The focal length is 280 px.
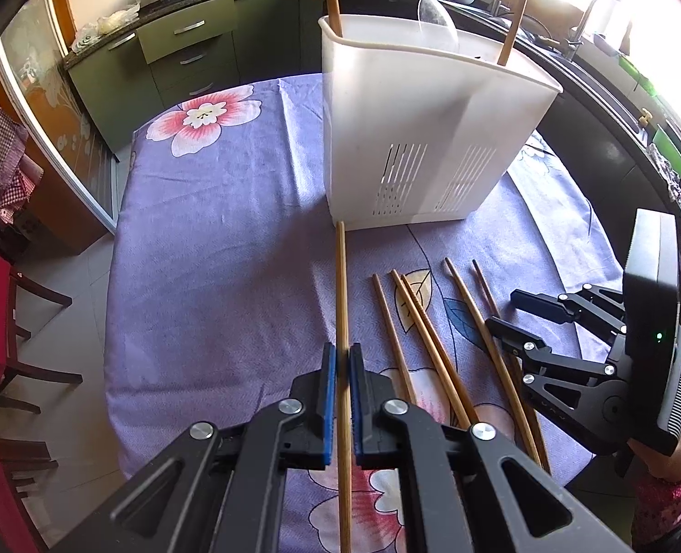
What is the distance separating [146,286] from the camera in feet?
0.666

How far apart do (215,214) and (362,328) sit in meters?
0.164

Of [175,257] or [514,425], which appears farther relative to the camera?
[175,257]

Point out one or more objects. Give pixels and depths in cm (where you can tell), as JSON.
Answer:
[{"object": "long wooden chopstick", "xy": [342, 286]}, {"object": "white slotted utensil holder", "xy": [416, 135], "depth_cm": 14.0}]

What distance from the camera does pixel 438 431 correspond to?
0.217 feet

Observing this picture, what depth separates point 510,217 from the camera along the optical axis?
0.255m

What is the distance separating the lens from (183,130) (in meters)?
0.289

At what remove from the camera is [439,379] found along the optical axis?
18.7 centimetres

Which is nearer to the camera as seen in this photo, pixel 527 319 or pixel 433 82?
pixel 433 82

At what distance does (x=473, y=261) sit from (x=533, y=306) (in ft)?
0.219

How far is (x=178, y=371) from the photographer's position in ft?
0.582

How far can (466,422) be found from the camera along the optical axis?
0.170 m

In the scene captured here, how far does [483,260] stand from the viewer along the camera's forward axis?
23.1cm

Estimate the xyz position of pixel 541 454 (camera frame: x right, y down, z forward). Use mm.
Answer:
(171, 149, 156)

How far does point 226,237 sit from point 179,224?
0.055m

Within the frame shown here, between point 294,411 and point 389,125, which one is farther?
point 389,125

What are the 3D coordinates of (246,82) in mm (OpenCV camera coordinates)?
(-567, -1180, 1346)

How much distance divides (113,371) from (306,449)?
212 millimetres
